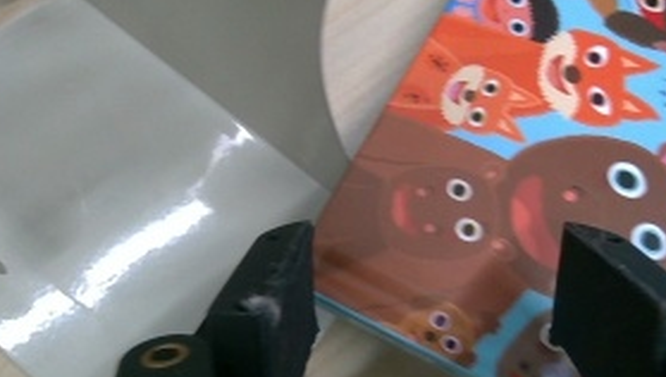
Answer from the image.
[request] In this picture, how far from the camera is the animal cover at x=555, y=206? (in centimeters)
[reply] Around 11.5 cm.
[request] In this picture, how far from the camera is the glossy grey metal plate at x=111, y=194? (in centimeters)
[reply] Around 15.2 cm.
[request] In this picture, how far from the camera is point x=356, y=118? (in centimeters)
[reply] Around 16.2 cm.
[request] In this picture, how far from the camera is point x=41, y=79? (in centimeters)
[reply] Around 16.6 cm.
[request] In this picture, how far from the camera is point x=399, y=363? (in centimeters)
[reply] Around 13.4 cm.
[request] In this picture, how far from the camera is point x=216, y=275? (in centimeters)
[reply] Around 14.3 cm.
